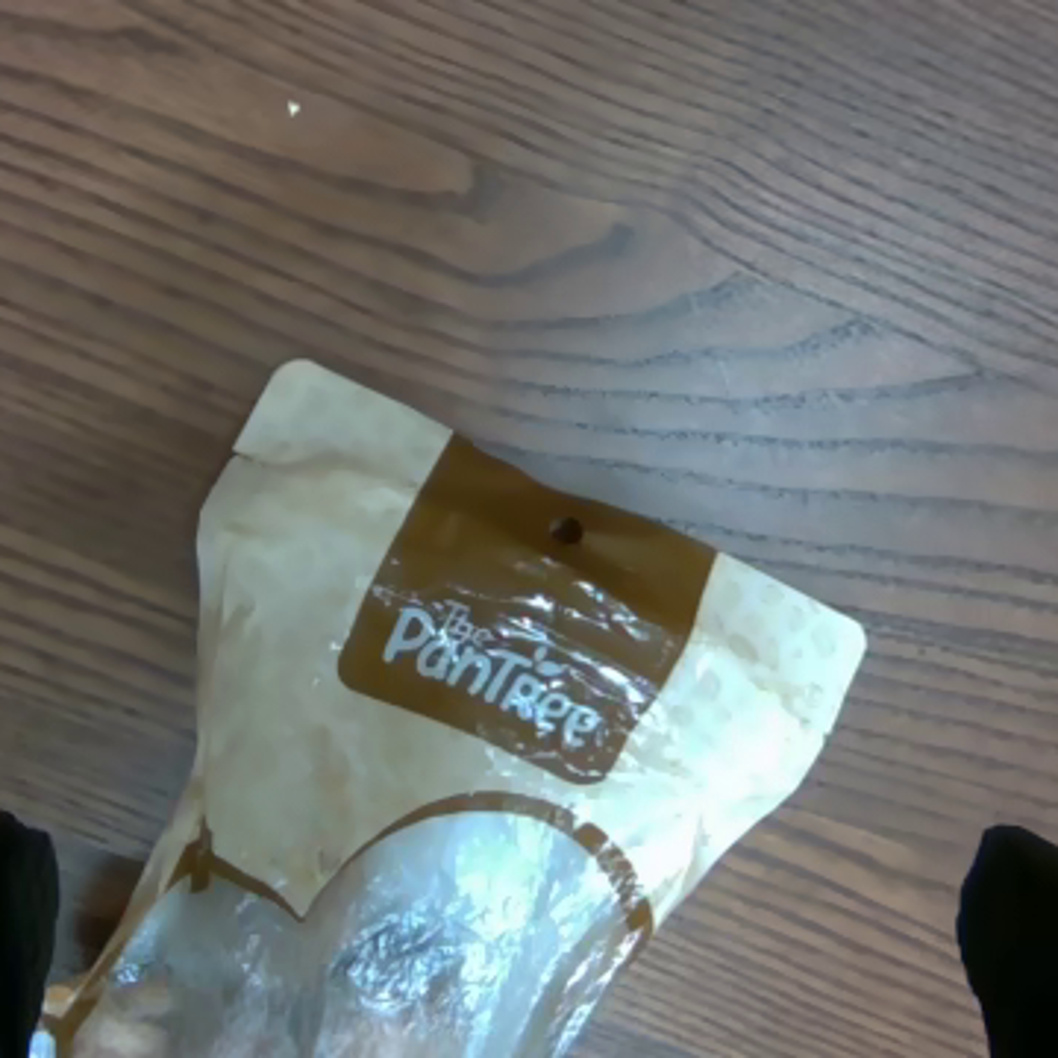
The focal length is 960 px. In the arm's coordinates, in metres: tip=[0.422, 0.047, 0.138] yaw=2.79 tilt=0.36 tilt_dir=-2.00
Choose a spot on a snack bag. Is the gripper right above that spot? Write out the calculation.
Snack bag: pixel (498, 736)
Spot straight below the gripper: (482, 630)
Offset right in the image ≈ 0.004 m
Offset up in the image ≈ -0.025 m
Image right, in the arm's axes = (cos(yaw), sin(yaw)) = (cos(2.79), sin(2.79)) = (-0.939, 0.344)
Image up, in the arm's axes = (-sin(yaw), cos(yaw)) = (-0.344, -0.939)
Move = offset right × image right + offset up × image up = 0.004 × (-0.939, 0.344) + (-0.025) × (-0.344, -0.939) = (0.005, 0.025) m
Goal = tip + move = (0.422, 0.047) + (0.005, 0.025) = (0.427, 0.072) m
Length of the move = √(0.005² + 0.025²) = 0.025 m
Lined up (within 0.02 m)? 0.025 ≥ 0.02, so no
